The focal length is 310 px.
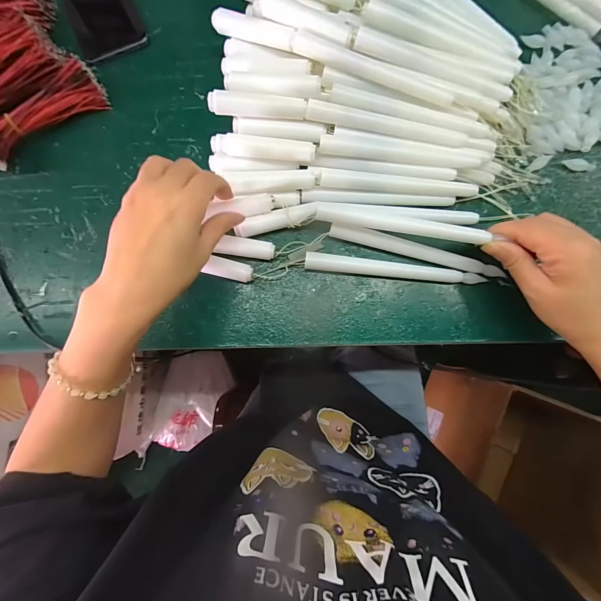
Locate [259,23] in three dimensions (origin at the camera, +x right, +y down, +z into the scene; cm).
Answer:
(-3.9, -26.4, 29.4)

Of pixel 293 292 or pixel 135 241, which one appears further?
pixel 293 292

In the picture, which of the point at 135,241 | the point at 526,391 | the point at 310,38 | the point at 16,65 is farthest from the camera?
the point at 526,391

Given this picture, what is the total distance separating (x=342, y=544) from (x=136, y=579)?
133 mm

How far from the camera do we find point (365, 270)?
31.1 cm

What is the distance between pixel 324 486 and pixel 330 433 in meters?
0.12

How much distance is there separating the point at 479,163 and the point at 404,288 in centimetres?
13.3

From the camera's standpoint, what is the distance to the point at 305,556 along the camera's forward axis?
0.21m

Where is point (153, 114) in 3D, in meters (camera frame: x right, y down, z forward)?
(-0.157, -0.200, 0.329)

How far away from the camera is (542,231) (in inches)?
9.66

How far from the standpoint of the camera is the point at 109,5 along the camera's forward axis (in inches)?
17.04

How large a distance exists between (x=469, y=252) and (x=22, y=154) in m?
0.47

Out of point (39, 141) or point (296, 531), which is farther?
point (39, 141)

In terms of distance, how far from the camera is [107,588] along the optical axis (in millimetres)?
173

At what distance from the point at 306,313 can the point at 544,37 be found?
381 mm

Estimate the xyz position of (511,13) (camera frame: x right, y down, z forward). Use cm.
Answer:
(22.8, -31.0, 33.8)

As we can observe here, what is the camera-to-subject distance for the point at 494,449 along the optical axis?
2.686 feet

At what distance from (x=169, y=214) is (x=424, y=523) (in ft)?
1.04

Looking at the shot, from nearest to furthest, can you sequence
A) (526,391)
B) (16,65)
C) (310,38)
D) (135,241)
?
(135,241), (310,38), (16,65), (526,391)

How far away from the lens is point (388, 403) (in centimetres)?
48.1

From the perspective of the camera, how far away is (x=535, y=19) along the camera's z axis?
1.098ft

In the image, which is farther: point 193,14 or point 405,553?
point 193,14

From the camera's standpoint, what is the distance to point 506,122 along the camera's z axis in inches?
11.81
